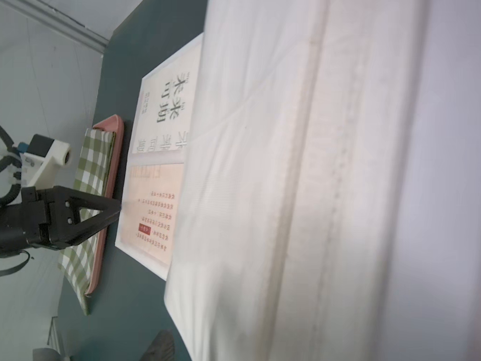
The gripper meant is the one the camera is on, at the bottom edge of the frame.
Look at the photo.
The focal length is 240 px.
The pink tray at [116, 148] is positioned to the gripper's left.
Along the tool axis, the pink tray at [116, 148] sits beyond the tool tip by 33.8 cm.
